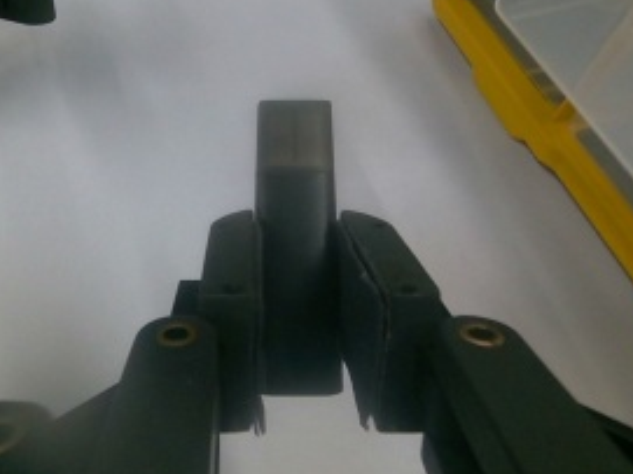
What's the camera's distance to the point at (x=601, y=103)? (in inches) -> 10.3 inches
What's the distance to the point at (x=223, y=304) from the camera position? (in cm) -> 7.3 centimetres
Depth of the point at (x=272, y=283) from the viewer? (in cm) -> 9.8 centimetres
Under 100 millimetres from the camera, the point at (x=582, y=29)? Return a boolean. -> false
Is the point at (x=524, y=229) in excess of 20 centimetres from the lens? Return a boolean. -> true
